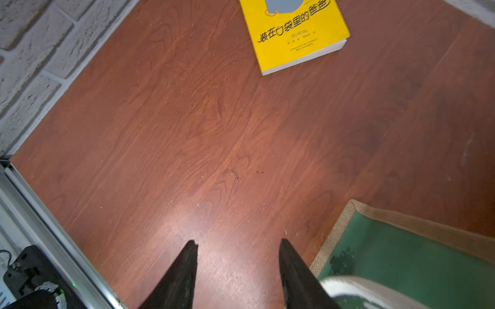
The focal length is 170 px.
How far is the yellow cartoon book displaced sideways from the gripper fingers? 8.9 centimeters right, more or less.
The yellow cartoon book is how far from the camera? 28.2 centimeters or so.
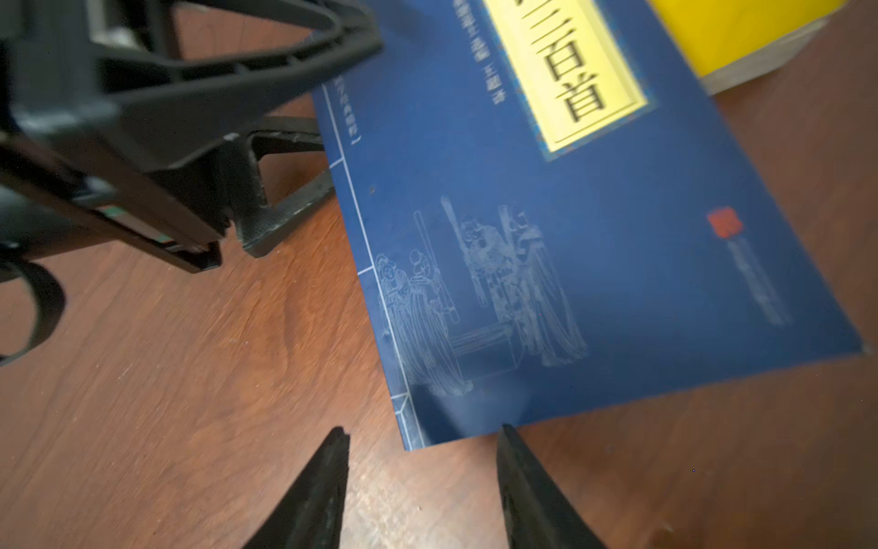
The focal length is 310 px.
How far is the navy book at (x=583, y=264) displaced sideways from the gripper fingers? 4.7 centimeters right, more or less.
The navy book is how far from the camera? 9.6 centimeters or so.
